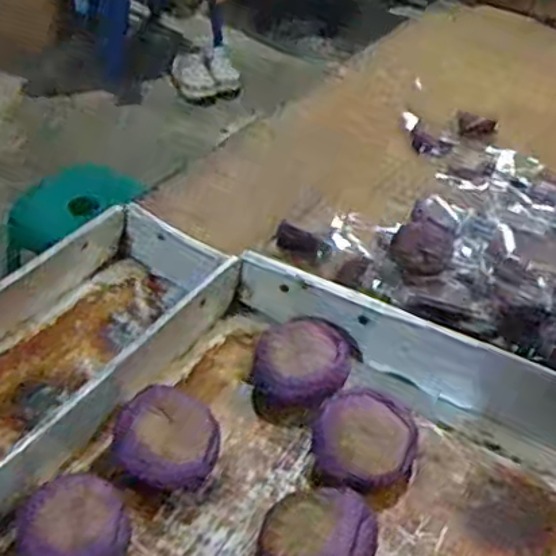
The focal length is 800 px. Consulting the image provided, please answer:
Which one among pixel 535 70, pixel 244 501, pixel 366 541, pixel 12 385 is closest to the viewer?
pixel 366 541

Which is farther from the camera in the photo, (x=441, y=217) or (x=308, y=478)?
(x=441, y=217)

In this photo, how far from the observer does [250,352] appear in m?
0.717

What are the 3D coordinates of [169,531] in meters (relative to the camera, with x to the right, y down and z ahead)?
(-0.079, 0.185, 0.574)

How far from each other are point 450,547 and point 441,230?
630 millimetres

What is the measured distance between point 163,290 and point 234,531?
0.287 metres

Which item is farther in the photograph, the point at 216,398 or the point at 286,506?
the point at 216,398

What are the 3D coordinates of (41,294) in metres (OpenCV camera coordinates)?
(-0.220, 0.016, 0.728)

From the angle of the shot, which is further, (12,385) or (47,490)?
(12,385)

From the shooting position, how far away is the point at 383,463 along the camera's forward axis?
0.608 metres

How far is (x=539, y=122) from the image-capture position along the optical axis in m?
1.578

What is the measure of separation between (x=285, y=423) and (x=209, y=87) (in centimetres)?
234.2

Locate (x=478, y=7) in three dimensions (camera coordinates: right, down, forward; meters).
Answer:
(0.475, -0.642, 1.934)

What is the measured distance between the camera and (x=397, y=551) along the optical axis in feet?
1.870

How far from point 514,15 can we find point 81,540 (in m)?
1.750

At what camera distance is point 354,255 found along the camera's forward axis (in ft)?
3.815

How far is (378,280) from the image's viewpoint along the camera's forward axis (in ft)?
3.603

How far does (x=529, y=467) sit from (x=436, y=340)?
0.129 meters

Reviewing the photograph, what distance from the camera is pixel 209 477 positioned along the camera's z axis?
61.2 centimetres

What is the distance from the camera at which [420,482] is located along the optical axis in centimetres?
61.9

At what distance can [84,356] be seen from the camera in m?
0.708

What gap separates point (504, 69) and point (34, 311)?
4.261 feet

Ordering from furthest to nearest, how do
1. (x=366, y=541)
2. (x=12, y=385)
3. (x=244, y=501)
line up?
(x=12, y=385)
(x=244, y=501)
(x=366, y=541)
